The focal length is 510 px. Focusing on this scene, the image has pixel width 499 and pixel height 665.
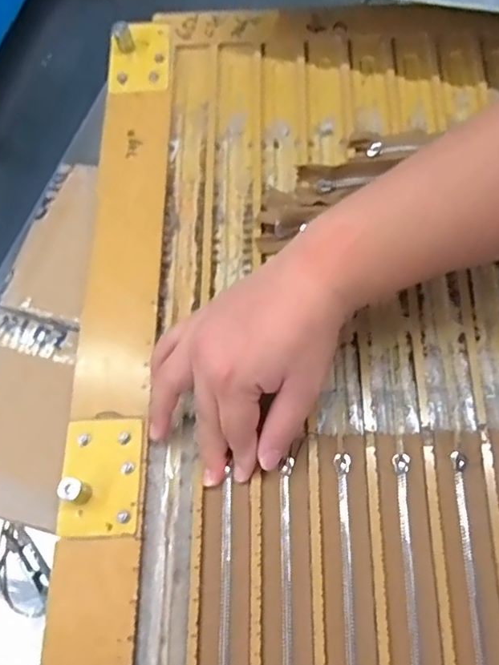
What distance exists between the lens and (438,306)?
0.40 meters

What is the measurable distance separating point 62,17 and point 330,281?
185.6 cm

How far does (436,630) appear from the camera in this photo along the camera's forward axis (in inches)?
11.25

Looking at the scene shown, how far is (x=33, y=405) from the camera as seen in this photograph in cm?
41.7

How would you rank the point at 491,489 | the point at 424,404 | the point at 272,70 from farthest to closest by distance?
the point at 272,70 > the point at 424,404 > the point at 491,489

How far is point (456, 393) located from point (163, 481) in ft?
0.74

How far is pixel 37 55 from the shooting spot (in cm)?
179.2

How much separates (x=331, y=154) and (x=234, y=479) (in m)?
0.30

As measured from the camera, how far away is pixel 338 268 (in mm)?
326

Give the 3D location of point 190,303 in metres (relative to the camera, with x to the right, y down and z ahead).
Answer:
(-0.044, -0.018, 0.434)

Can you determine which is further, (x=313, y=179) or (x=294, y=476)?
(x=313, y=179)

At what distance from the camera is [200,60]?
54.7 centimetres

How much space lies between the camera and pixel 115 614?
0.32m

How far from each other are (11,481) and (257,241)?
0.869 feet

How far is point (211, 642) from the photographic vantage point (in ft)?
0.99

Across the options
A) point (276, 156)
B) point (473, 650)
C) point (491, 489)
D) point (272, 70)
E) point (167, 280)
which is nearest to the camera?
point (473, 650)

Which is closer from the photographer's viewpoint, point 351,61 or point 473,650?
point 473,650

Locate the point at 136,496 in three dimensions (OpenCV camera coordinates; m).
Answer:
(-0.078, 0.118, 0.358)

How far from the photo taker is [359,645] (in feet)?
0.95

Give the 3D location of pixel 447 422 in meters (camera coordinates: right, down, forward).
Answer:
(0.145, 0.067, 0.353)

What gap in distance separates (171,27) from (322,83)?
6.25 inches

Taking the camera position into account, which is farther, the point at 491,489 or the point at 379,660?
the point at 491,489

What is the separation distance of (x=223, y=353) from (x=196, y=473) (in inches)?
3.96
